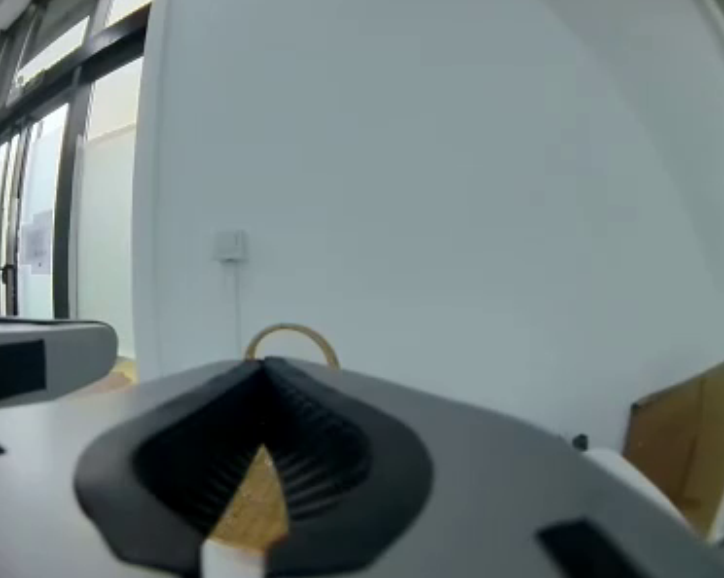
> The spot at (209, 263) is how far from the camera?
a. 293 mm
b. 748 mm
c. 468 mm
b
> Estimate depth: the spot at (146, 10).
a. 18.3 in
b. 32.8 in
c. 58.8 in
b
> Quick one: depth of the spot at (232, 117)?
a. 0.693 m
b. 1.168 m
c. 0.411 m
a
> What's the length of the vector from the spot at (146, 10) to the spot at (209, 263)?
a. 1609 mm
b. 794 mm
a
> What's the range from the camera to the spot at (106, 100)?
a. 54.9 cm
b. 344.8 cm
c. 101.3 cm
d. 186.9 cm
c
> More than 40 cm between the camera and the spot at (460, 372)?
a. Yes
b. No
a
